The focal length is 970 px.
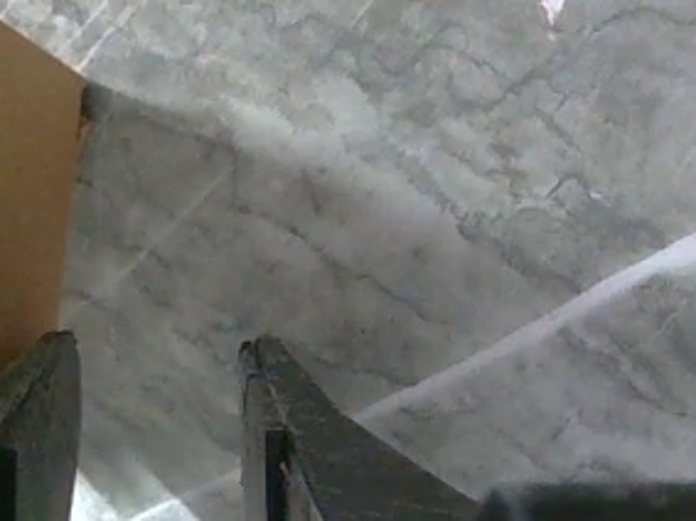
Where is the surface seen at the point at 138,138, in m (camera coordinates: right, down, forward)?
(-0.035, -0.020, 0.158)

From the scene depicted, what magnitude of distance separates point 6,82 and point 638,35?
84 mm

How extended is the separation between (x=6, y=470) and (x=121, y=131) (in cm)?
7.2

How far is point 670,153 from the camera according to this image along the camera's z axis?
0.116 m

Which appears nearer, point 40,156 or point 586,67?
point 586,67

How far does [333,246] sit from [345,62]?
26mm

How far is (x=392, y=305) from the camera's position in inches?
5.48

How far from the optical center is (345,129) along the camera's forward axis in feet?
0.451

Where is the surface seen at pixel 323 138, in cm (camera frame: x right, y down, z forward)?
(-0.4, -1.7, 13.9)

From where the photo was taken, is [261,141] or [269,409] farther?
[261,141]

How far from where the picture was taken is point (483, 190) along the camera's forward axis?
12.9 centimetres

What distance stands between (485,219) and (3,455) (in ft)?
0.220

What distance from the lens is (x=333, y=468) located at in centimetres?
9.5

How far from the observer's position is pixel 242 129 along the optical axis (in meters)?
0.147

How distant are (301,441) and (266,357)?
0.041m

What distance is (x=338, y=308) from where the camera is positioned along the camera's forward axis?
0.144 meters

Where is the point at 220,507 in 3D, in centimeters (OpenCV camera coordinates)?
(-2.2, 4.2, 16.4)

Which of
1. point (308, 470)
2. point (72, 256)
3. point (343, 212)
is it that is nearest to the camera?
point (308, 470)

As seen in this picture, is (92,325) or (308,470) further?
(92,325)

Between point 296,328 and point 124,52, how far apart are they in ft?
0.177

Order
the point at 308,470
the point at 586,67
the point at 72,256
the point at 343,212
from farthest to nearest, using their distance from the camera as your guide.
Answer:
the point at 72,256 → the point at 343,212 → the point at 586,67 → the point at 308,470

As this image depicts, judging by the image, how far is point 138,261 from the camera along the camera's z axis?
164mm

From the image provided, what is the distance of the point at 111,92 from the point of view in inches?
6.27
